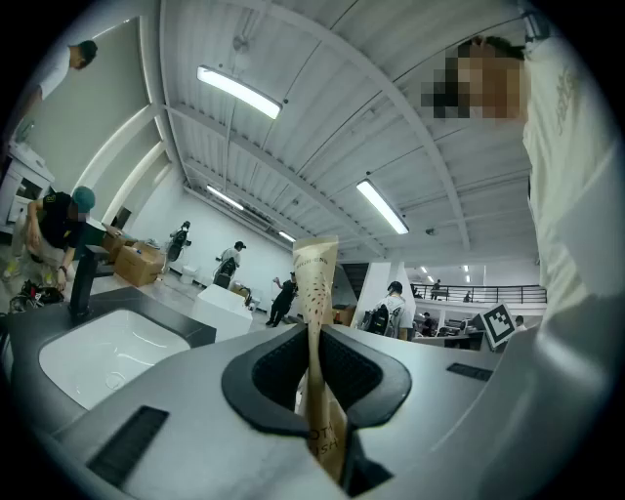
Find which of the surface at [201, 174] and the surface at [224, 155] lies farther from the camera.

The surface at [201, 174]

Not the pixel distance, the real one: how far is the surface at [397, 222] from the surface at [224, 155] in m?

3.49m

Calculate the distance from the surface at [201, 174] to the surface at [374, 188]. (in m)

4.34m

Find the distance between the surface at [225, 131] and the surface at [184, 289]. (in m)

3.77m

